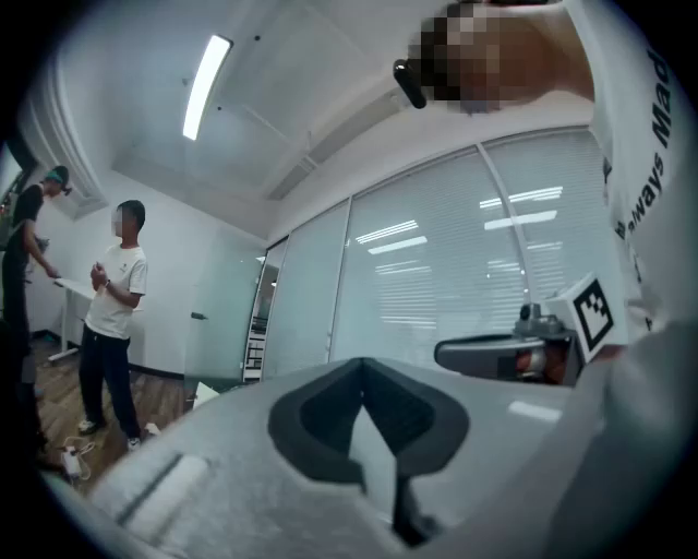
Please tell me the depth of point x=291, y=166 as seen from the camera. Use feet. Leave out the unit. 7.2
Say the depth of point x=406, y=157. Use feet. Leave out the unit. 3.7
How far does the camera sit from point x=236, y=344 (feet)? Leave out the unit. 7.1
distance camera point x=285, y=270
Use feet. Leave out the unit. 6.3
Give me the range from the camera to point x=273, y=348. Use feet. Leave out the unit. 5.2
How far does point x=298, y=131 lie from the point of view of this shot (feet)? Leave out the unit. 5.5
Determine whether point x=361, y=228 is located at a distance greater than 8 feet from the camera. no
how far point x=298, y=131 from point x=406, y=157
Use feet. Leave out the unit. 5.2
